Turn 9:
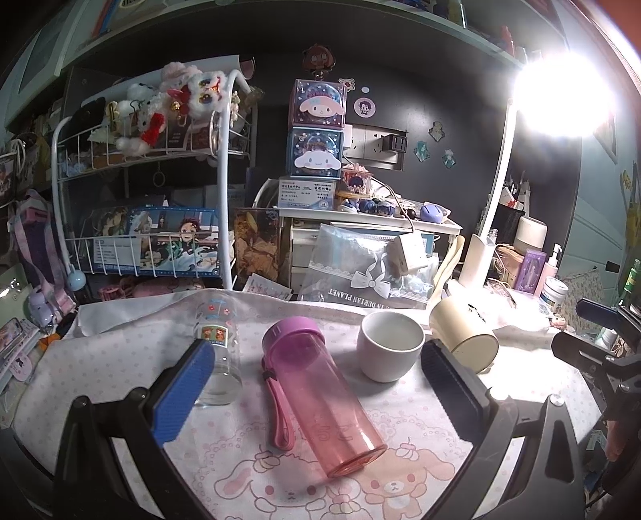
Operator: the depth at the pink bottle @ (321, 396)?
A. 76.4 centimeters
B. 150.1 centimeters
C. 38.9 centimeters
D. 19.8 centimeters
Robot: D.
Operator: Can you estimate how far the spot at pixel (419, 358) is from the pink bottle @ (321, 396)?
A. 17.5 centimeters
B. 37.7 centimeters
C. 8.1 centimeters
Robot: A.
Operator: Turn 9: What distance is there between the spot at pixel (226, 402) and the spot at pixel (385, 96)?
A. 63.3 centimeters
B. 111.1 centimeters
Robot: A.
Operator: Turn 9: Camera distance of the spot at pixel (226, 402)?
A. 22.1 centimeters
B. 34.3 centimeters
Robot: A.
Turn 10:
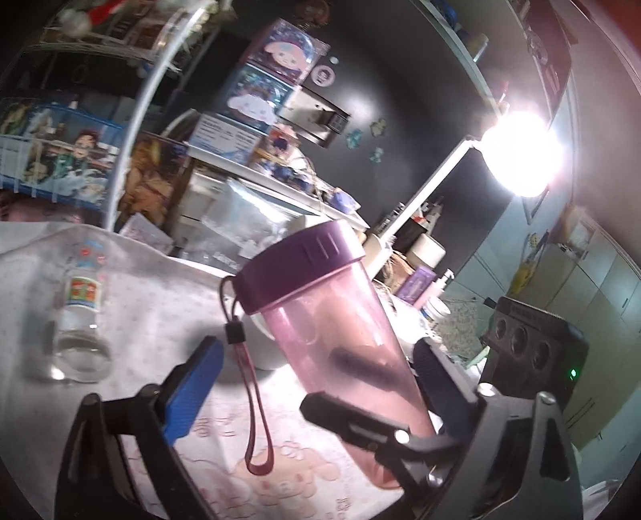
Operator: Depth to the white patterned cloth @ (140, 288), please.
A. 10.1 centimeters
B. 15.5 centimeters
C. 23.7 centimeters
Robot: C.
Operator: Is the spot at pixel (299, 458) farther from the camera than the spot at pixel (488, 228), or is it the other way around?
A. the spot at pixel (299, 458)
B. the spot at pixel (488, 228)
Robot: B.
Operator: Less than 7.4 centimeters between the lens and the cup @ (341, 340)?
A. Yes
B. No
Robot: B.
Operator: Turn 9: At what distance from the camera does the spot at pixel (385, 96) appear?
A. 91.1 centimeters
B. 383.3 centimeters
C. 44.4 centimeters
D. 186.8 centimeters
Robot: C.
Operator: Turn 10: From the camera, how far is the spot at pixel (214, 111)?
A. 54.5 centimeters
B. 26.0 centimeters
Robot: B.
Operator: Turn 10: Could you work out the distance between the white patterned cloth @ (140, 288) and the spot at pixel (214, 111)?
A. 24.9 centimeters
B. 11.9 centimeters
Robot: A.
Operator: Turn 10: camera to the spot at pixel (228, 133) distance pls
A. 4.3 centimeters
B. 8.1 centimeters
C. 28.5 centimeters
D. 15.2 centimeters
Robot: C.
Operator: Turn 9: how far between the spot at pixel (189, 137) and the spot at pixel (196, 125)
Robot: 1.9 centimeters.
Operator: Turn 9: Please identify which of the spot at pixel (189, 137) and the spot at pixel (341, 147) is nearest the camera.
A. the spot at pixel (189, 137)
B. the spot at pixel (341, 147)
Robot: A.
